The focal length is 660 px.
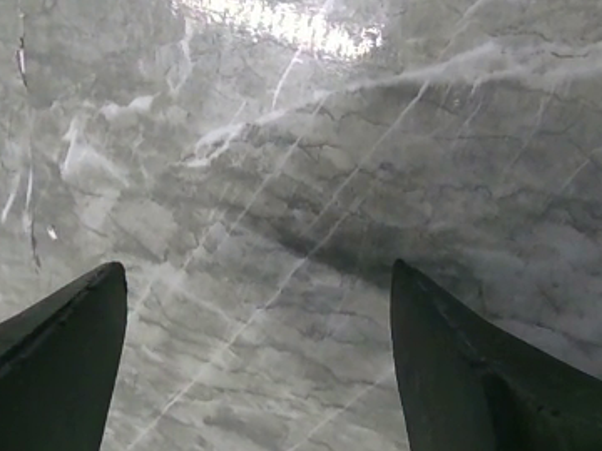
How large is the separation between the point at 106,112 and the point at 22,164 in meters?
0.04

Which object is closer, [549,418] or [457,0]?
[549,418]

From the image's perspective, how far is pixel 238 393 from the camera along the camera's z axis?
7.83 inches

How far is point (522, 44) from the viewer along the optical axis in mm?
116

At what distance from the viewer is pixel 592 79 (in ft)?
0.37

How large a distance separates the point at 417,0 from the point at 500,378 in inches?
2.81

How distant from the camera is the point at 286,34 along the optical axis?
0.446ft

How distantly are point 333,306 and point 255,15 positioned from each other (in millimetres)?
73

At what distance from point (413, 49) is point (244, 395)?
4.62 inches

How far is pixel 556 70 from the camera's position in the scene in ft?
0.38

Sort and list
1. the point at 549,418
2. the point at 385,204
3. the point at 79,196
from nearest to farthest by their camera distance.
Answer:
the point at 549,418 < the point at 385,204 < the point at 79,196

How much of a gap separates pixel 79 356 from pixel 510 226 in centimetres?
8.6

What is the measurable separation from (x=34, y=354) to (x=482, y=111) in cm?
8.9

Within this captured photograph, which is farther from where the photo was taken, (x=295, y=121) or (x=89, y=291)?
(x=295, y=121)

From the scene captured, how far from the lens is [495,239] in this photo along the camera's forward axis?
136 millimetres

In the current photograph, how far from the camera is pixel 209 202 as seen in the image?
168 millimetres

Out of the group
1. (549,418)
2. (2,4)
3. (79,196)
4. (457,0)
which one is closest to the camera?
(549,418)

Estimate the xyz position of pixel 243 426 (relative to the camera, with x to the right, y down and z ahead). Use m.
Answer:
(-0.018, 0.062, 0.206)

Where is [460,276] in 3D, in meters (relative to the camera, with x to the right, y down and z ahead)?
(0.034, 0.011, 0.144)

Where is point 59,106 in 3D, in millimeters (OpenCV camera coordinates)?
(-66, -33, 177)

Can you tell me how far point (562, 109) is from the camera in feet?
0.39

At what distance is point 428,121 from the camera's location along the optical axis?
13.1cm

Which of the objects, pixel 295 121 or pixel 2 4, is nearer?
pixel 295 121
